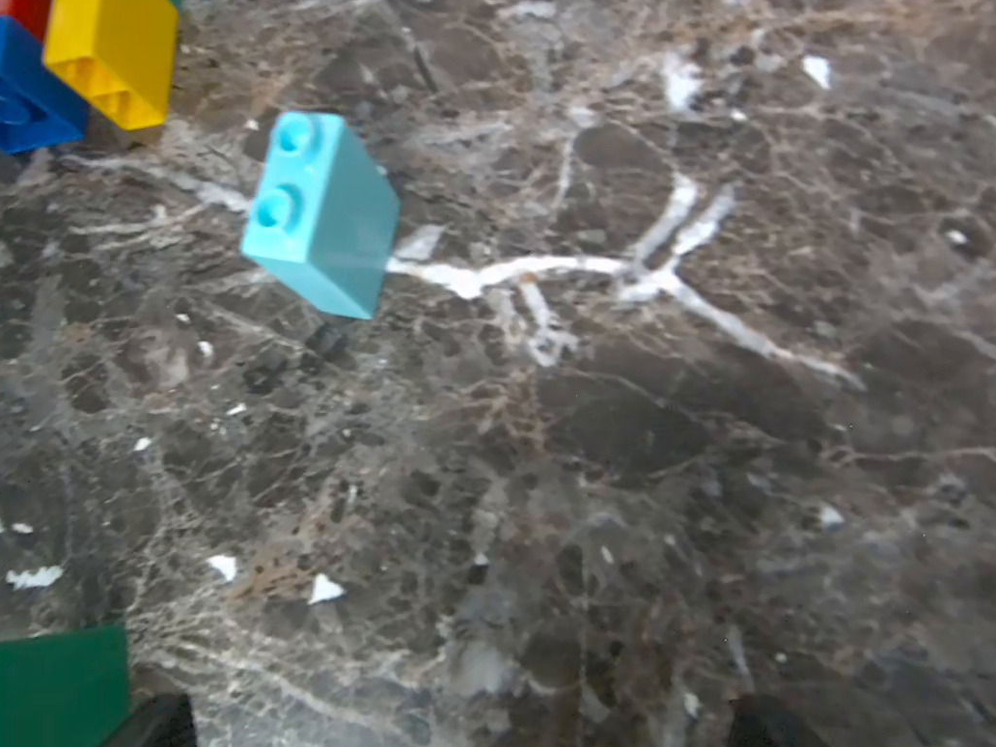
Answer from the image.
From the camera's viewpoint, on which side of the blue brick at (326, 205) is the green brick at (17, 707) located: right or left?
left
To start with the leftmost of the two items in the image, which should the arm pick up, the blue brick at (326, 205) or the green brick at (17, 707)?
the green brick
Were the photo printed and hung upside down on a wall, which of the blue brick at (326, 205) or the green brick at (17, 707) would be seen nearer the ceiling?
the green brick
